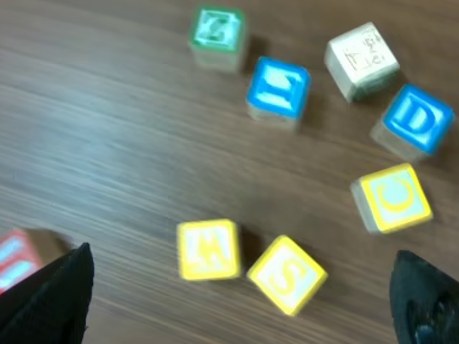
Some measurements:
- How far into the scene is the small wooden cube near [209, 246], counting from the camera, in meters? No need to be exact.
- 0.21 m
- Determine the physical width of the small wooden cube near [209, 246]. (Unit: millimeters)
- 32 mm
